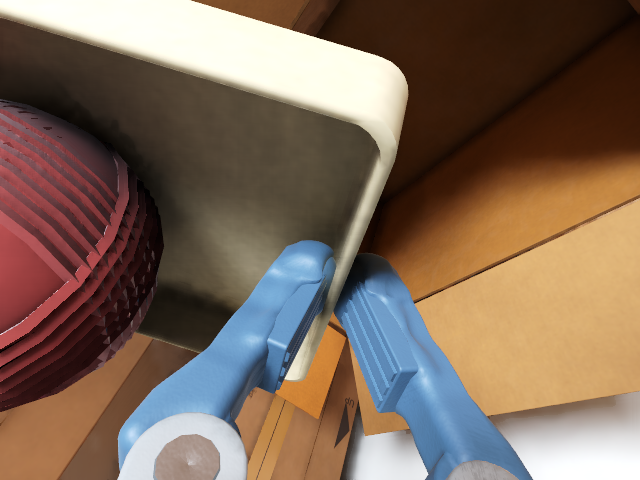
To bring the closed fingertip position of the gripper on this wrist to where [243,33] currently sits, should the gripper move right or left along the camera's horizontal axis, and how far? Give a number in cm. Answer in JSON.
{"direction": "left", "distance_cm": 1.9}

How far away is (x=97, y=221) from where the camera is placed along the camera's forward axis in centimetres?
9.3

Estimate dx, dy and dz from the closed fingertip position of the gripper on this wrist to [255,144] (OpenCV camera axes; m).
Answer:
(-0.021, -0.036, -0.018)

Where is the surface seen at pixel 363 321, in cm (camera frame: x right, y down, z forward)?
(1.1, 2.1, 10.4)

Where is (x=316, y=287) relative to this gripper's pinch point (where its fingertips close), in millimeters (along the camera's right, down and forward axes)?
(-5, 1, -21)

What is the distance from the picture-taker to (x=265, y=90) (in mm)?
67

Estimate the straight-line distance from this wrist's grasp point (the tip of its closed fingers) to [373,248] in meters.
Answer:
0.748

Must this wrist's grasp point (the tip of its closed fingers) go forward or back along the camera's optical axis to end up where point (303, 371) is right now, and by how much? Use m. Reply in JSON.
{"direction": "forward", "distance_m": 0.030}

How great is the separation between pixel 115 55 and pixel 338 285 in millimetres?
78

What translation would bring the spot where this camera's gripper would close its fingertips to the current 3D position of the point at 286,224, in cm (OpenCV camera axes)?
(-1.5, -1.6, 0.2)

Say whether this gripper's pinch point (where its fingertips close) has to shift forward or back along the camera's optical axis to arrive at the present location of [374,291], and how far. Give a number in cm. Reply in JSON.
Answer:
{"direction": "back", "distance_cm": 1.8}

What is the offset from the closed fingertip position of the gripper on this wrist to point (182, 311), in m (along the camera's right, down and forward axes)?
(-0.065, 0.021, 0.051)

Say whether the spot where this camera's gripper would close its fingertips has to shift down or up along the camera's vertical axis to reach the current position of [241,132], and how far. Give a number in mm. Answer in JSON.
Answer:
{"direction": "up", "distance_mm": 39}

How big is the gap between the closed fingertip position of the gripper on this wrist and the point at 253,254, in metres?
0.035

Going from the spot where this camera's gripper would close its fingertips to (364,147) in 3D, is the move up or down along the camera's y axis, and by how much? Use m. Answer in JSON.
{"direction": "up", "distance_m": 0.033}

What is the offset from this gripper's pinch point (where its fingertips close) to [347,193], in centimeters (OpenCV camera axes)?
(0.3, -2.4, -1.4)

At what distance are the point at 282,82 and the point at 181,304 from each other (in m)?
0.134

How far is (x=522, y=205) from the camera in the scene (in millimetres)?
535

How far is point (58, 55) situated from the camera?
0.099m

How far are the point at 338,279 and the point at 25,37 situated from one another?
0.098m
